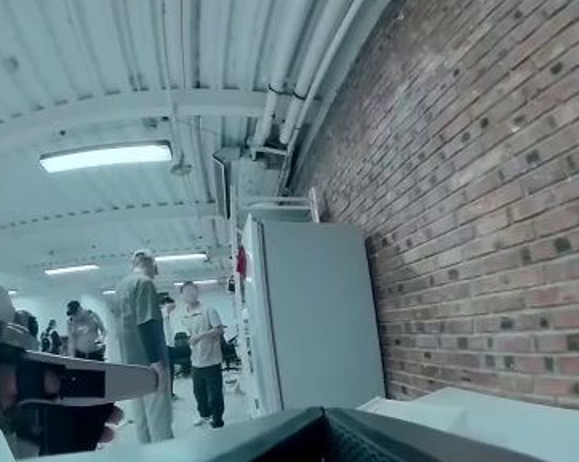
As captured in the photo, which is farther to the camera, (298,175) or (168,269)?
(168,269)

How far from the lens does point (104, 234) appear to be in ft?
12.519

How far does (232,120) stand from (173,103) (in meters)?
0.644

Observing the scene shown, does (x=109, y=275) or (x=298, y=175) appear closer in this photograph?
(x=298, y=175)

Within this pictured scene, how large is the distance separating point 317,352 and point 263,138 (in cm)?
172.4

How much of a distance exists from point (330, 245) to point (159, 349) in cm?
127.1

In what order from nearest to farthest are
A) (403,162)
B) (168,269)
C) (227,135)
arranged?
(403,162) → (227,135) → (168,269)

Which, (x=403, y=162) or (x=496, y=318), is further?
(x=403, y=162)

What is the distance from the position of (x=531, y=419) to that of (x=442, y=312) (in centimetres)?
46.0

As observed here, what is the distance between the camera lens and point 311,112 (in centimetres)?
202.5

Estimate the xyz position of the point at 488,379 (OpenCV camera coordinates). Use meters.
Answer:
(0.598, 0.419, 0.484)

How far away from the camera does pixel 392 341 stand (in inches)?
38.00

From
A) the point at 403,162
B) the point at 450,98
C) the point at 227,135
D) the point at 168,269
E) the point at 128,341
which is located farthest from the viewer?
the point at 168,269

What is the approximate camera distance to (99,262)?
14.376 feet

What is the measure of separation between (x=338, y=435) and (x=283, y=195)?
279.8 cm

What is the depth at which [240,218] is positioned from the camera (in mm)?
1822

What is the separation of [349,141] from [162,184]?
257.0 centimetres

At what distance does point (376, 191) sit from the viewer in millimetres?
1163

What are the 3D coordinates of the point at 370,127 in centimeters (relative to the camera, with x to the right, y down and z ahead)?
(40.4, -55.8, 122.6)

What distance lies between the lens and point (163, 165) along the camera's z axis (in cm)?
276.3

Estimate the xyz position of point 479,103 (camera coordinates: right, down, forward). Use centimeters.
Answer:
(55.9, -43.4, 60.8)

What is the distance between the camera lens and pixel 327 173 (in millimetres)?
1778

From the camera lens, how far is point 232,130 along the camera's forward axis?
2.391 m
